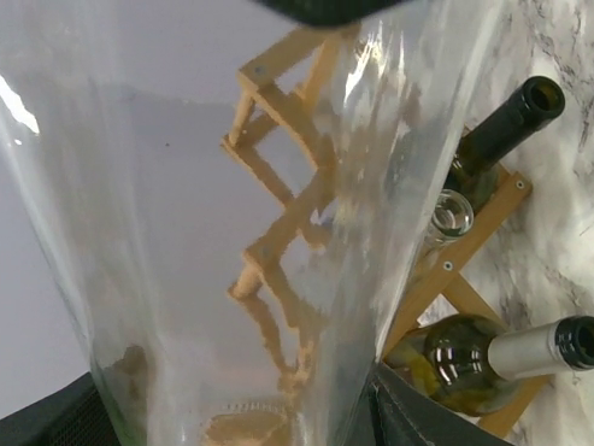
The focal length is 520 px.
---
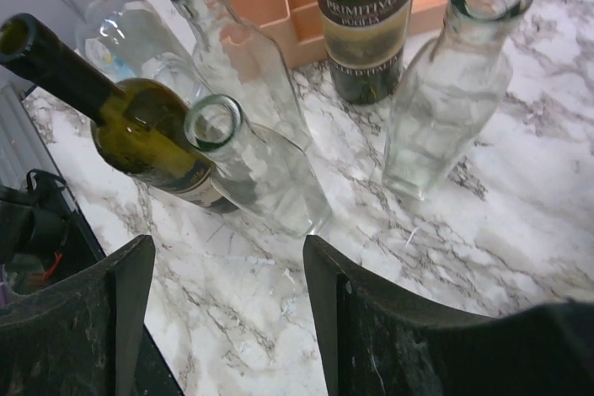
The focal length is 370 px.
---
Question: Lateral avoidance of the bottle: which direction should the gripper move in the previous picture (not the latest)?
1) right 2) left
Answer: 2) left

